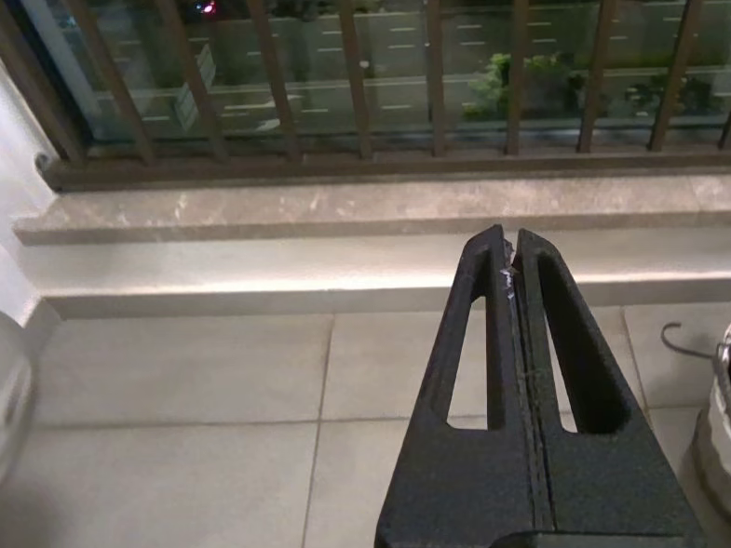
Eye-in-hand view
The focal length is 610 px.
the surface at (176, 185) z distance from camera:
112.9 centimetres
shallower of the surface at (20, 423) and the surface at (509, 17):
the surface at (20, 423)
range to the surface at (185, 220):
109.2 centimetres
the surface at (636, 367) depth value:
107.5 centimetres
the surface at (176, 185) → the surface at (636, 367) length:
90.0 centimetres
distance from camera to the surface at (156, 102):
107.7 centimetres
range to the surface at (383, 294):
120.4 centimetres
